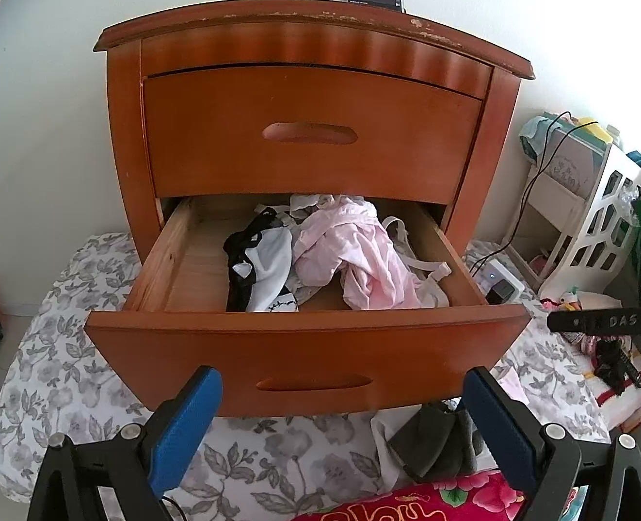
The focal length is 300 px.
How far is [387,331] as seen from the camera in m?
0.202

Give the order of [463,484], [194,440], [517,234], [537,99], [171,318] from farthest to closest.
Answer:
[517,234] → [537,99] → [463,484] → [171,318] → [194,440]

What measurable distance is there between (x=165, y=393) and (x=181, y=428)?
206 millimetres

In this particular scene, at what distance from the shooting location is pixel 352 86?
0.270 meters

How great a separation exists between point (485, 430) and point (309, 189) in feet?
0.997

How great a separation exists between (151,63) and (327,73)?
0.187 metres

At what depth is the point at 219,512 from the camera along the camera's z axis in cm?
26.4

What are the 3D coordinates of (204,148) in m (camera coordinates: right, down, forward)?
(-0.129, -0.125, 0.297)

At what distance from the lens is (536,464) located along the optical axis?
0.049 metres

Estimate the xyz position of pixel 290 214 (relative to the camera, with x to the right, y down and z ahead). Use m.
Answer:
(-0.037, -0.057, 0.365)

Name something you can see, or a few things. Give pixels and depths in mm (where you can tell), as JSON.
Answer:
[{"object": "nightstand", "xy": [313, 146], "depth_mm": 309}, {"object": "pale pink garment", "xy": [366, 257], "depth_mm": 299}, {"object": "sheet", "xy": [66, 364]}, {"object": "curved orange wooden drawer", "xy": [308, 340], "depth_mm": 200}]

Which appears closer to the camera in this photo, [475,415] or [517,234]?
[475,415]

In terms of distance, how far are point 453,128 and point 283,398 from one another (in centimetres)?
34.3

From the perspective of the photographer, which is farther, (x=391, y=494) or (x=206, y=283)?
(x=206, y=283)

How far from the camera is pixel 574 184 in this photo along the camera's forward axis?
544 mm

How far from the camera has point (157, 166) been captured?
29.9 centimetres

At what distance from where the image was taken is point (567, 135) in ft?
1.608

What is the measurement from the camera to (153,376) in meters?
0.217
